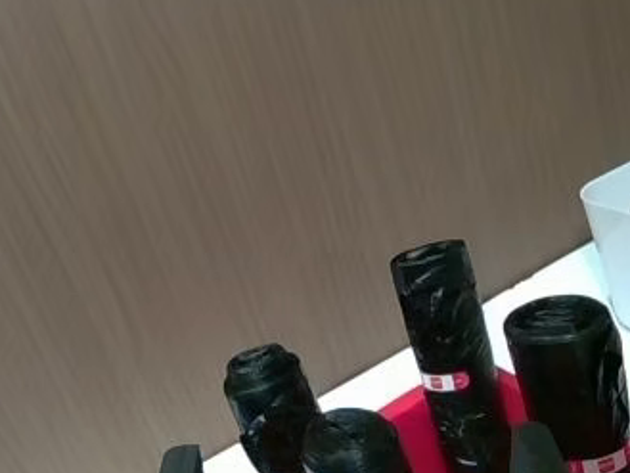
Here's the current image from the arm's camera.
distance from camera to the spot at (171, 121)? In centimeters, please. 54.2 centimeters.
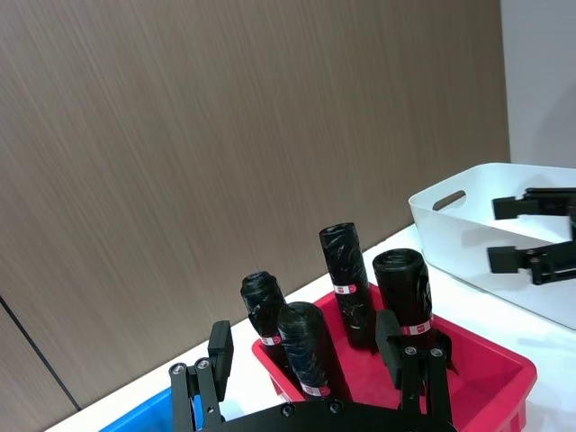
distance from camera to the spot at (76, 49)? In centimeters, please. 43.6 centimeters.
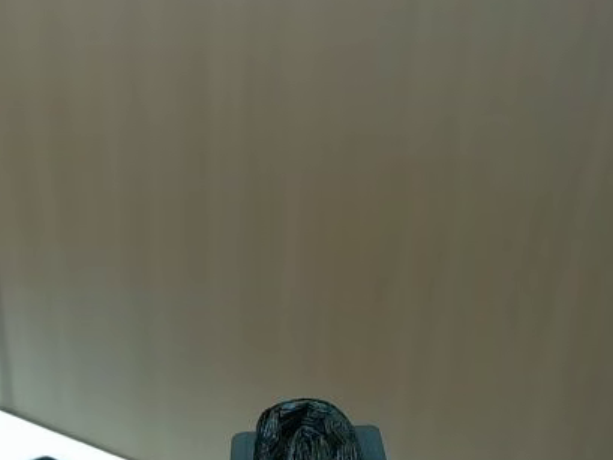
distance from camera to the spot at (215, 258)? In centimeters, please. 51.1 centimeters.
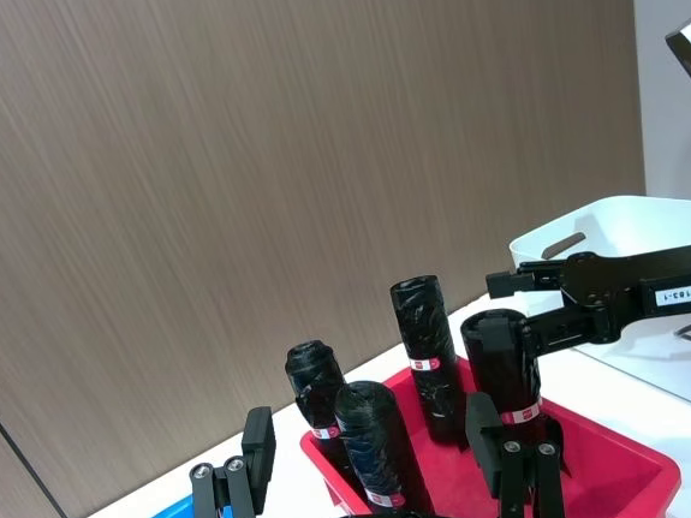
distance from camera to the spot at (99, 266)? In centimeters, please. 48.5 centimeters.
